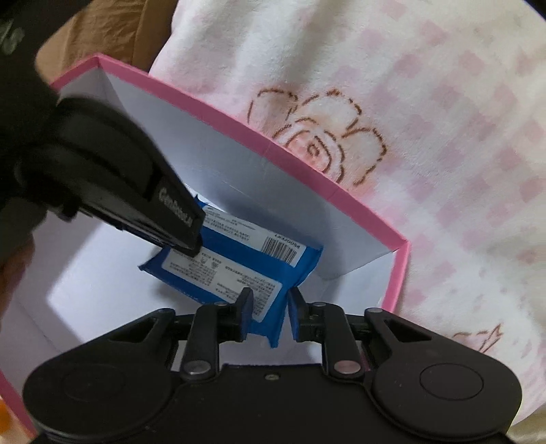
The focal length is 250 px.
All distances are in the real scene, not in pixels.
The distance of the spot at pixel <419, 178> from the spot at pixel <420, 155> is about 0.6 inches.
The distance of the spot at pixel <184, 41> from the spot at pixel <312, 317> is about 9.0 inches.
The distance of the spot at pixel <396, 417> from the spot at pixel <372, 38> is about 7.4 inches.
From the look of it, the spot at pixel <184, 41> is 6.3 inches from the camera.
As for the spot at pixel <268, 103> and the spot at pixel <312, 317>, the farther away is the spot at pixel <268, 103>.
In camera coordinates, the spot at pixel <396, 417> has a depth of 1.4 inches.
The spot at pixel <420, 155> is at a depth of 5.8 inches.
